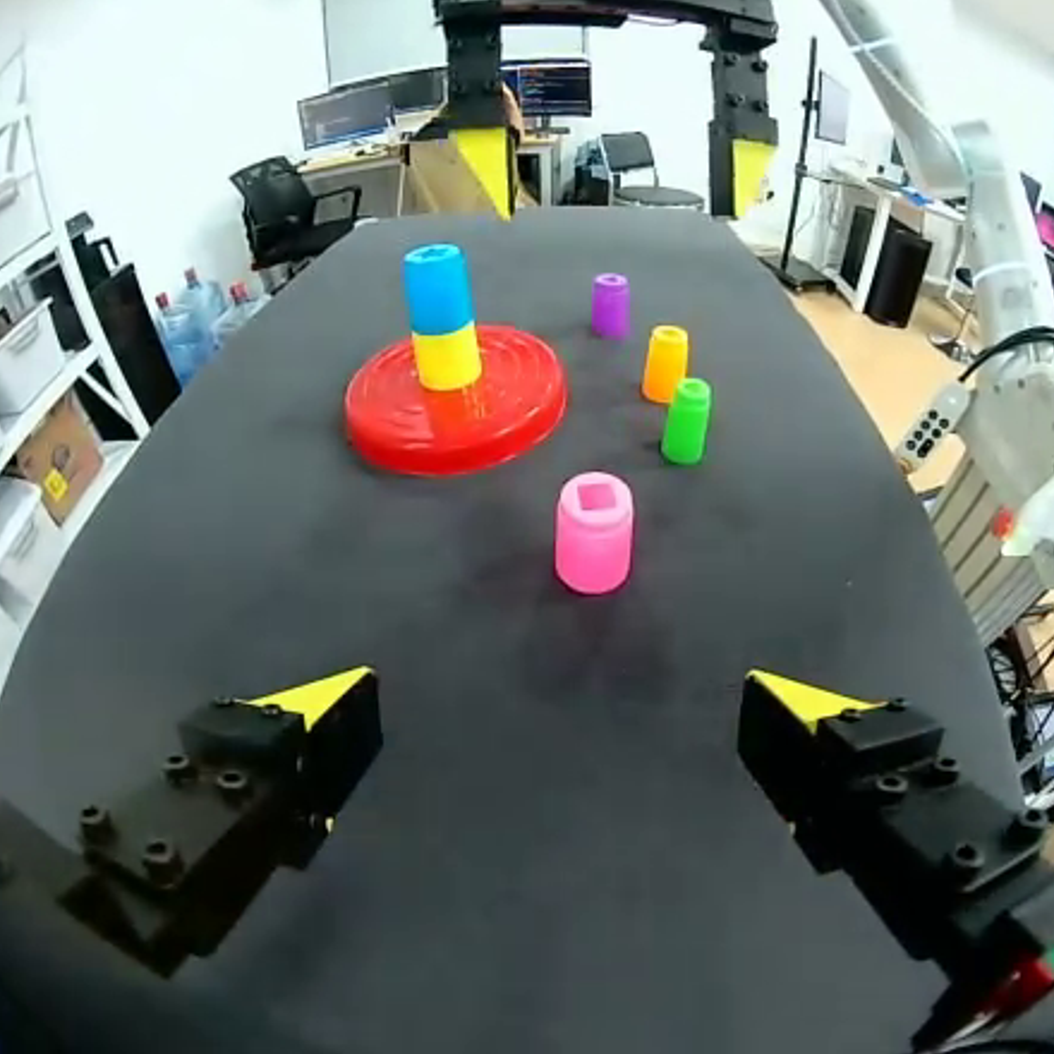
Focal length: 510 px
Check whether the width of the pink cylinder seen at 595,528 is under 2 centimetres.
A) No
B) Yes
A
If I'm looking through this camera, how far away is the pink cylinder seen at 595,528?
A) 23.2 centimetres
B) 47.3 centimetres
A
